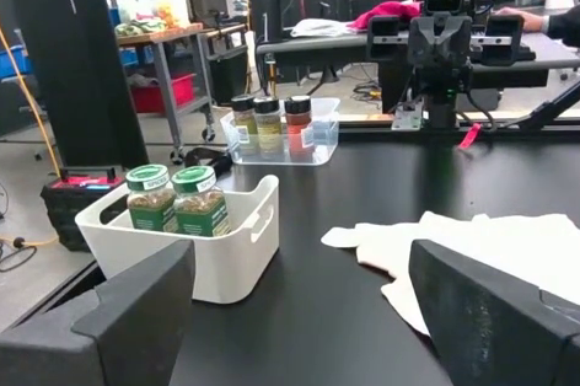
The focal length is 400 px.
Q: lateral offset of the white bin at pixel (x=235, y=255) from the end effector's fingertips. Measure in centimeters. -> Around 4.0 centimetres to the left.
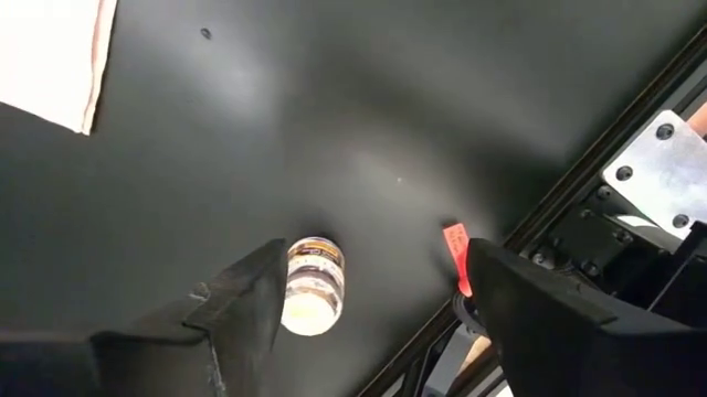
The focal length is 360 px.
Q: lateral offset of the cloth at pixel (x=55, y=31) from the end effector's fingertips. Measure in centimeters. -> Around 17.1 centimetres to the left.
